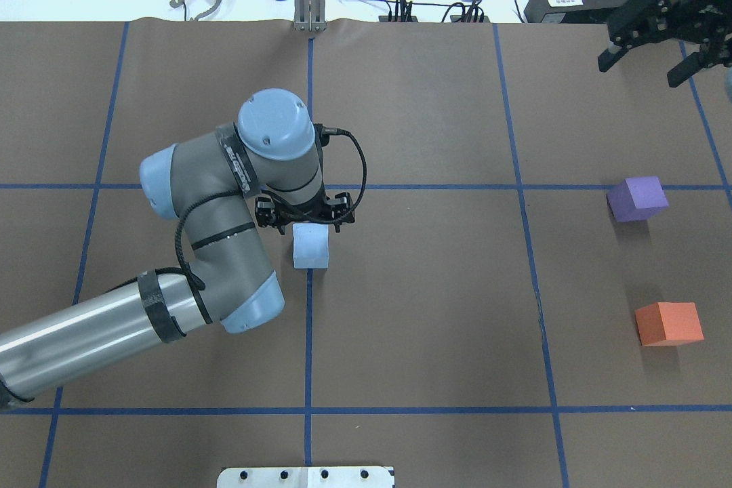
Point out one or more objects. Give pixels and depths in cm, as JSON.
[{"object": "purple foam block", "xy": [632, 198], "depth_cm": 83.7}, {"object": "aluminium frame post", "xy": [309, 15], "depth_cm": 99.2}]
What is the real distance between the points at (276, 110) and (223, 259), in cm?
16.6
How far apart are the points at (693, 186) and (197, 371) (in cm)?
97.7
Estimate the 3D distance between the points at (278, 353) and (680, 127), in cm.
91.4
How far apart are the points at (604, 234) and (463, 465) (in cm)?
48.7
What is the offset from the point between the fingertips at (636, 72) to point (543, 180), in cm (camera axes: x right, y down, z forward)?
6.0, 7.8, 35.7
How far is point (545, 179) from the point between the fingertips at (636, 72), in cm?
37.1
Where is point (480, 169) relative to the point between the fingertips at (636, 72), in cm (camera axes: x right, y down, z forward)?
-5.8, 5.4, 36.9
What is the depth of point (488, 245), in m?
0.861
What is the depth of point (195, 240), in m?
0.516
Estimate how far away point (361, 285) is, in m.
0.831
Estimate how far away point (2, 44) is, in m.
1.009
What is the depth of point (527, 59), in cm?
101.6
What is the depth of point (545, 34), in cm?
103.4
